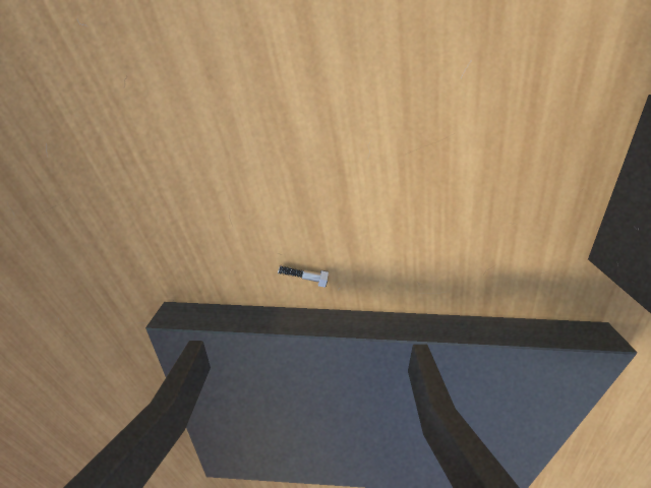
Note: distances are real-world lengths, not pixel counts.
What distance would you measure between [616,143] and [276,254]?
0.492ft

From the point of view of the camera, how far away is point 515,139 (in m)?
0.123

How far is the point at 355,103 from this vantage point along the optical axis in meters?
0.119

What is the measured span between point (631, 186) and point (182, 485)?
41.5cm

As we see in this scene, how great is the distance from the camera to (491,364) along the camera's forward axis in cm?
16.1

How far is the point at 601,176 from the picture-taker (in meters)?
0.129

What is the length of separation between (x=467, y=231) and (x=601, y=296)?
85 millimetres

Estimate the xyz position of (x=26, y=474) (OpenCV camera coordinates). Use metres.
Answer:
(-0.301, 0.232, 0.315)

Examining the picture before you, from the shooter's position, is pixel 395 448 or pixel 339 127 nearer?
pixel 339 127

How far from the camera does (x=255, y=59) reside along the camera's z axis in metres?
0.113

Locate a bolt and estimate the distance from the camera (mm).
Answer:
(306,275), 156 mm

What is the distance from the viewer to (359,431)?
0.661 feet

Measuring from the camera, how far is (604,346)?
15.5 centimetres

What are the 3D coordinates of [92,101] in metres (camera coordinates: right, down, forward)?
(-0.092, -0.057, 0.124)

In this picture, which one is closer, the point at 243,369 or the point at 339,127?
the point at 339,127

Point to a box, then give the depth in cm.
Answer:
(359, 392), 18.0 cm

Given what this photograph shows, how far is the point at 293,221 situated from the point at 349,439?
0.156 meters

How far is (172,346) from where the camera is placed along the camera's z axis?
0.546 feet

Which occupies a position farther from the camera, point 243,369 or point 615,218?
point 243,369
